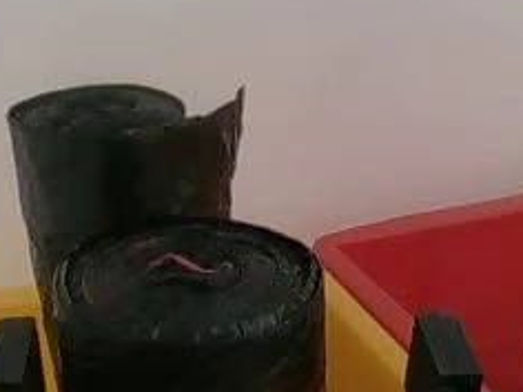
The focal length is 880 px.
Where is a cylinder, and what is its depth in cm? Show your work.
Position in the image: (189, 322)
Endpoints: (62, 389), (322, 362)
Apparent size = sqrt((322 - 62)^2 + (389 - 362)^2) = 261 px
Physical size ≈ 4.7 cm
Depth = focal length * physical size / apparent size = 880 * 4.7 / 261 = 15.8 cm
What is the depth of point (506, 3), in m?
0.427
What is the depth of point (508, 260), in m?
0.401
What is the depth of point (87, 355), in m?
0.153
